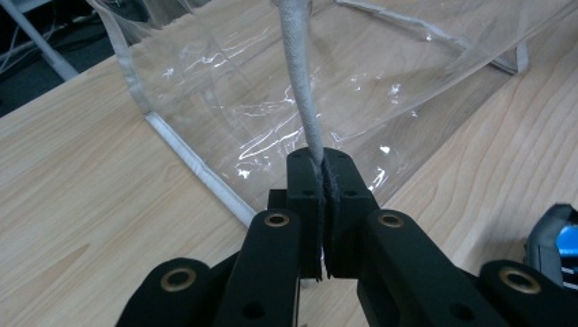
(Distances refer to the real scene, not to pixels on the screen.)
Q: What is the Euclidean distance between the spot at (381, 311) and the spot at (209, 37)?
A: 325 mm.
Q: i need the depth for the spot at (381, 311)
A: 67 mm.
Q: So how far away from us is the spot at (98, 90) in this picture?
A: 296 mm.
